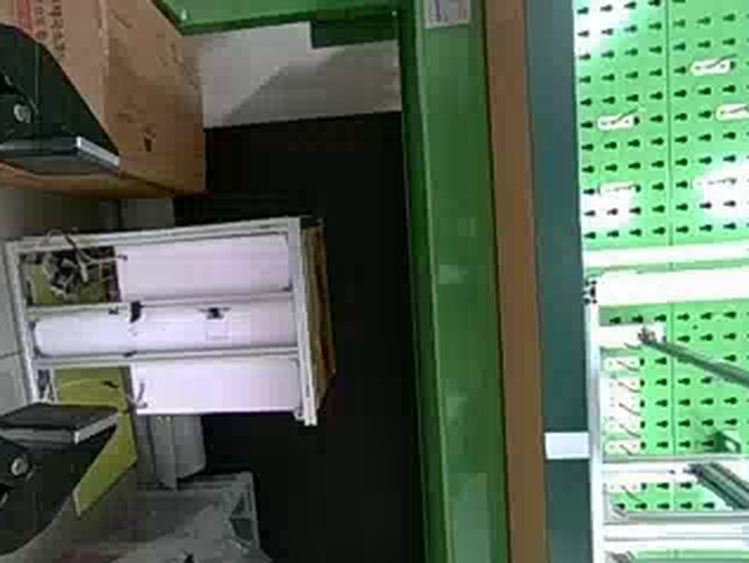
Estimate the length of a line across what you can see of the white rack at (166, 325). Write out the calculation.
Real span ≈ 33.0 cm
Edge pixels: (163, 230), (177, 411)
Span in the image = sqrt((177 - 163)^2 + (411 - 230)^2) = 182 px
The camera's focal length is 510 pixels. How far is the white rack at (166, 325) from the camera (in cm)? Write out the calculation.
Depth = focal length * real span / span in the image = 510 * 33.0 / 182 = 92.5 cm
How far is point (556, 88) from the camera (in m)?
0.328
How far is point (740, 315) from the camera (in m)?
1.143
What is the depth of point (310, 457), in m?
1.312
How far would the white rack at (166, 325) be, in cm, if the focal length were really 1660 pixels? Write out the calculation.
Depth = focal length * real span / span in the image = 1660 * 33.0 / 182 = 301.0 cm
